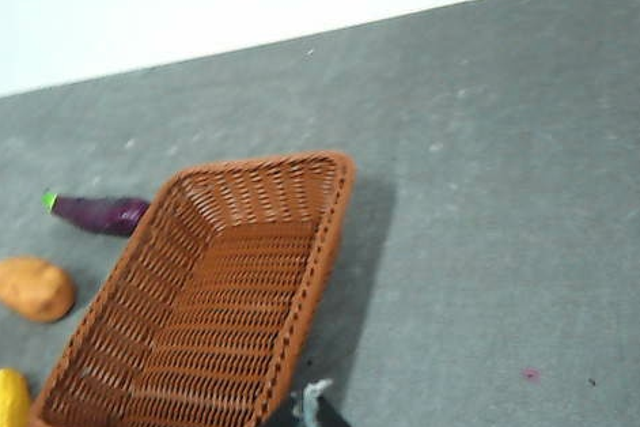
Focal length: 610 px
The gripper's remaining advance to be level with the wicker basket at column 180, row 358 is 327 millimetres.
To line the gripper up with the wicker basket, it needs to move 106 millimetres left.
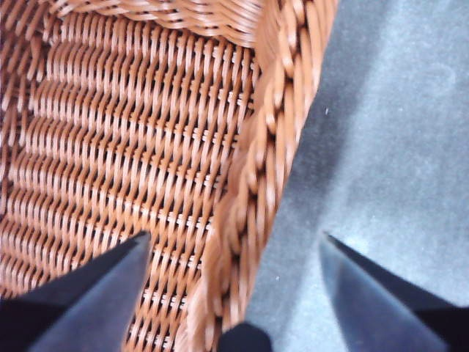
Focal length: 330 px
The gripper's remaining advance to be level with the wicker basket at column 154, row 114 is 59 millimetres.
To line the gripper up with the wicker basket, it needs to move 45 millimetres left.
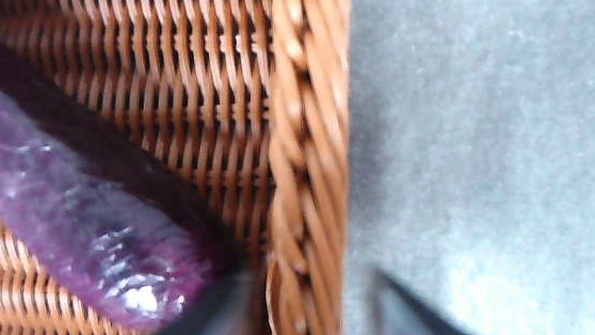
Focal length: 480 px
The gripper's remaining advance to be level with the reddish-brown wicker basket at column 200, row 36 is 47 millimetres.
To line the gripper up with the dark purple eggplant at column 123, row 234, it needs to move 51 millimetres left.
